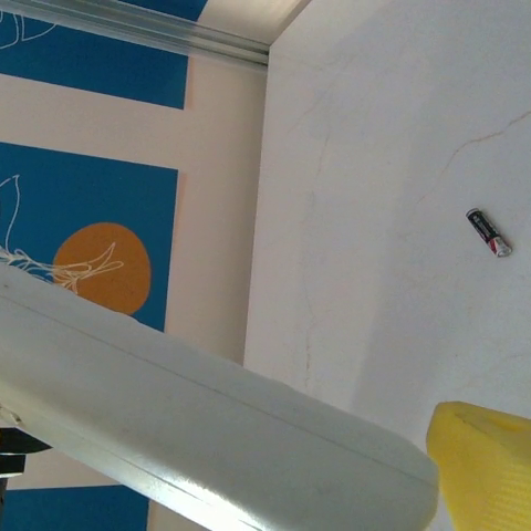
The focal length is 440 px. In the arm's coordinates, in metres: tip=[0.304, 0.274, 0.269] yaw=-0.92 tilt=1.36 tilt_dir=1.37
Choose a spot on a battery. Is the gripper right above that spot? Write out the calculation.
Battery: at (481, 224)
Where the gripper would land: (212, 420)
Gap right in the picture ≈ -0.114 m (as if seen from straight overhead; perspective puts the point's pixel right of the landing spot)
Gap up in the picture ≈ 0.141 m
Picture right, in the arm's axes = (cos(yaw), sin(yaw)) = (cos(-0.92), sin(-0.92)) = (0.606, -0.796)
Picture up, in the arm's axes = (-sin(yaw), cos(yaw)) = (0.796, 0.606)
Move = gap right × picture right + gap up × picture up = -0.114 × (0.606, -0.796) + 0.141 × (0.796, 0.606) = (0.043, 0.176) m
Target = tip + move = (0.304, 0.274) + (0.043, 0.176) = (0.347, 0.450) m
Distance to move = √(0.043² + 0.176²) = 0.181 m
Lined up (within 0.02 m)? 0.181 ≥ 0.02, so no
